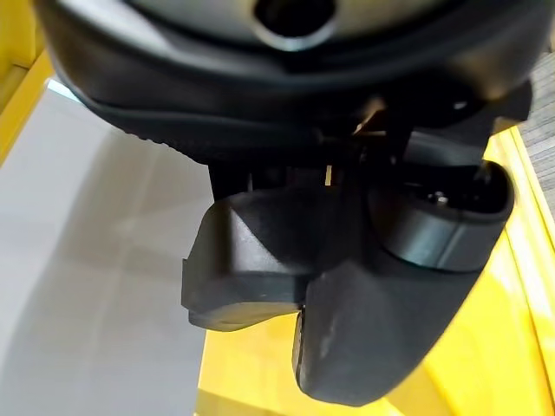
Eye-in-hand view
> Report the depth value at the spot at pixel column 328, row 140.
(1) 7.2 centimetres
(2) 14.3 centimetres
1
> I'm trying to figure out how much farther back the spot at pixel column 206, row 294 is than the spot at pixel column 354, row 195. Any idea?
(1) 5.2 centimetres
(2) 2.4 centimetres
(3) 11.2 centimetres
2
> What's the distance from my viewpoint to the spot at pixel column 302, row 203?
(1) 4.5 centimetres
(2) 8.9 centimetres
2
